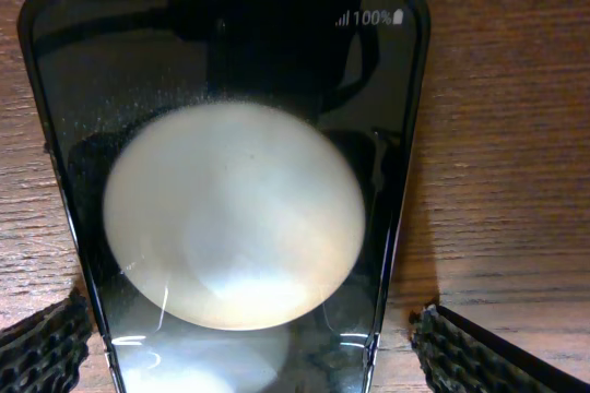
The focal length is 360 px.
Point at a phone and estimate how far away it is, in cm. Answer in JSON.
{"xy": [132, 59], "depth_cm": 6.5}
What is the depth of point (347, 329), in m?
0.09
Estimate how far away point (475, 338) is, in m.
0.07
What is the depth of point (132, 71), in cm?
6.5
